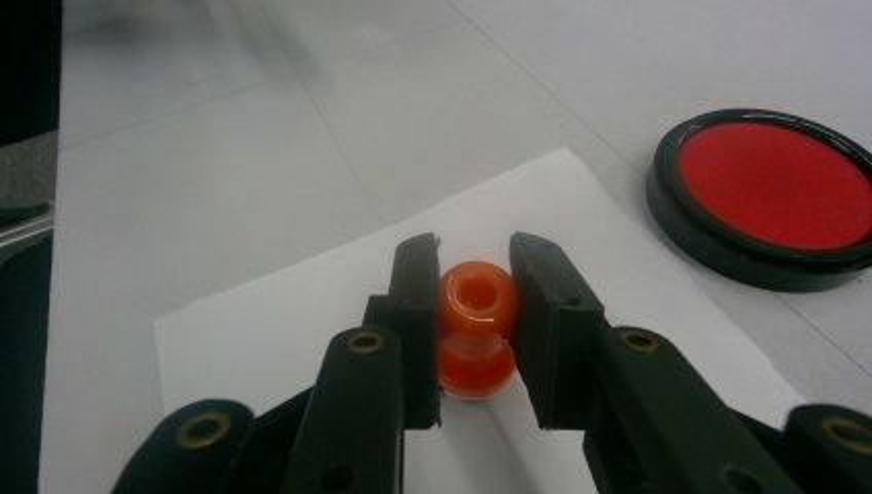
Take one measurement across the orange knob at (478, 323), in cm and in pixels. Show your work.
True size ≈ 2.8 cm
Edges: (476, 396), (480, 262)
Apparent size = √((480 − 476)² + (396 − 262)²) = 134 px
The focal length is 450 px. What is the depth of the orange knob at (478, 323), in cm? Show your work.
Distance from the camera = focal length × true size ÷ apparent size = 450 × 2.8 ÷ 134 = 9.4 cm
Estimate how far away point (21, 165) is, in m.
1.169
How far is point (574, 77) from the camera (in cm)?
19.8
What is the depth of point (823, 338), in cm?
12.2
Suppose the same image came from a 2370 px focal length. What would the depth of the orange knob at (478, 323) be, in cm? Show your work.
Distance from the camera = focal length × true size ÷ apparent size = 2370 × 2.8 ÷ 134 = 49.5 cm
